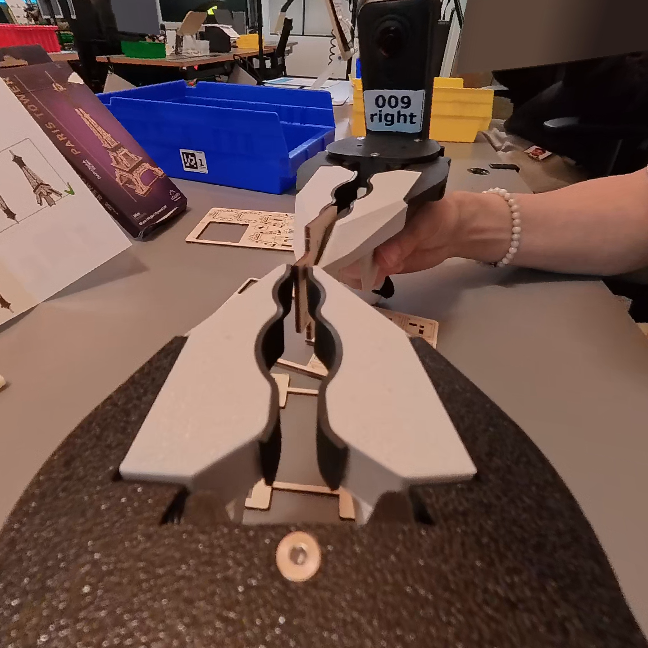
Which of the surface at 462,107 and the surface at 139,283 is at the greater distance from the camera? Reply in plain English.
the surface at 462,107

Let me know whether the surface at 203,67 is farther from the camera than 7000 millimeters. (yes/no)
no

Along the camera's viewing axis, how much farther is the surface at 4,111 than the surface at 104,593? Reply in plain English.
Looks like 209 millimeters.

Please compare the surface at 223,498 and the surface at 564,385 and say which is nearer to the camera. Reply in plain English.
I'd say the surface at 223,498.

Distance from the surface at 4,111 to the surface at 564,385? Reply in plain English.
About 451 millimeters, straight-line.

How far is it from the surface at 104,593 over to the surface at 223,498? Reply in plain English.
I'd say 24 millimeters.

